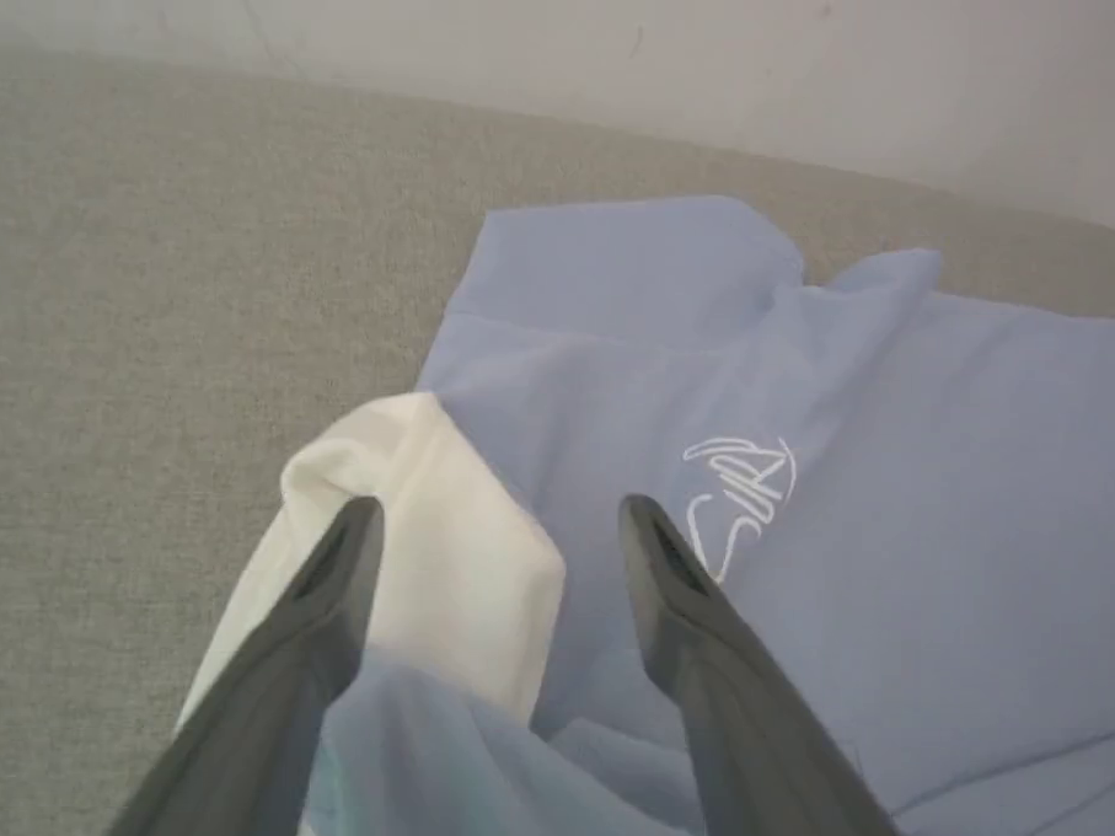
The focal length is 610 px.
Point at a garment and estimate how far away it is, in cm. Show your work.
Location: (923, 465)
Opposite edges: (762, 219), (951, 786)
Span in the image = sqrt((951 - 762)^2 + (786 - 219)^2) = 598 px
Real span: about 23.9 cm
Distance from the camera = focal length * real span / span in the image = 610 * 23.9 / 598 = 24.4 cm
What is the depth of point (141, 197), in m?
0.249
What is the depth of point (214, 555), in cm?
17.7
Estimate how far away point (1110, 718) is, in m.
0.212
